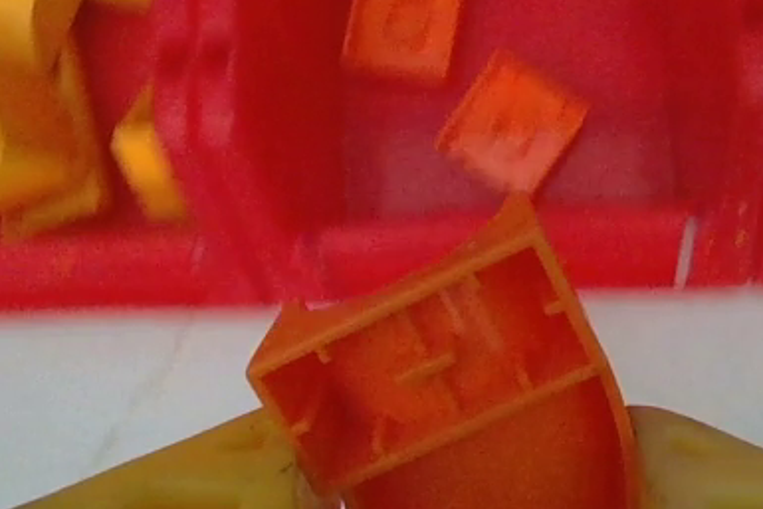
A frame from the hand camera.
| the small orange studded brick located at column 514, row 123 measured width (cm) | 3.1 |
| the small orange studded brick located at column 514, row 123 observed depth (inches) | 8.9 |
